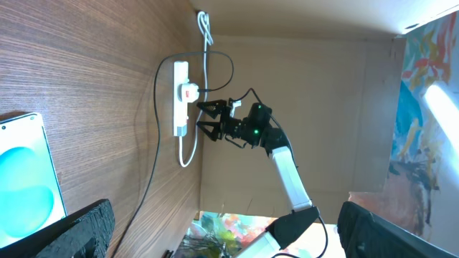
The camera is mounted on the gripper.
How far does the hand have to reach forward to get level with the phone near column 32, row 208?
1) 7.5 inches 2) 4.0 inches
2

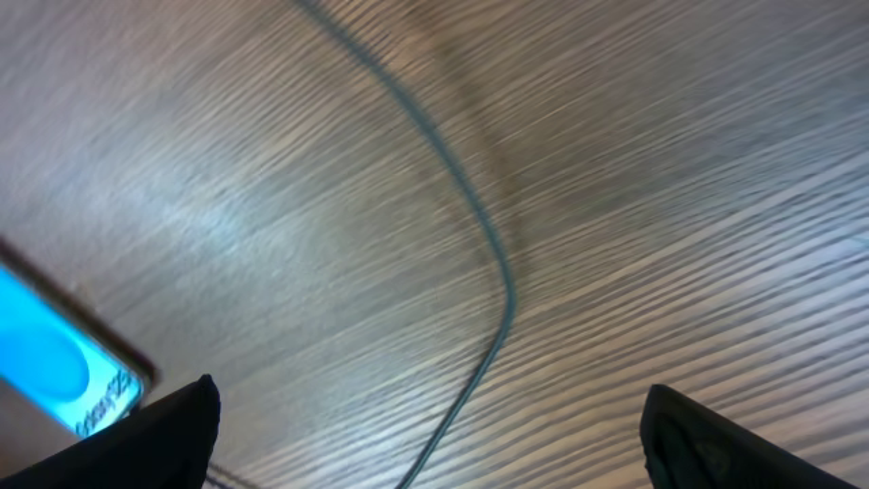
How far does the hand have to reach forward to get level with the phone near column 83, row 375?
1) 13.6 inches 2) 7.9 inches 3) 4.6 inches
3

